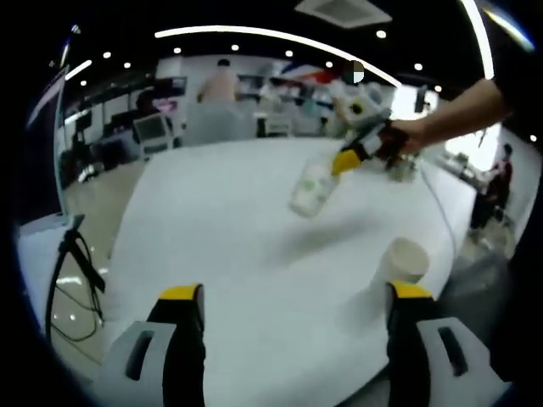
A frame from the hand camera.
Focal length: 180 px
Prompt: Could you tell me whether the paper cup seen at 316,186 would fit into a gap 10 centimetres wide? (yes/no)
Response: yes

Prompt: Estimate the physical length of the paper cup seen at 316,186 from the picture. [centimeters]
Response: About 9.8 centimetres, I think.

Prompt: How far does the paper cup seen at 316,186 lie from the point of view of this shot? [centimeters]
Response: 27.5 centimetres, roughly.

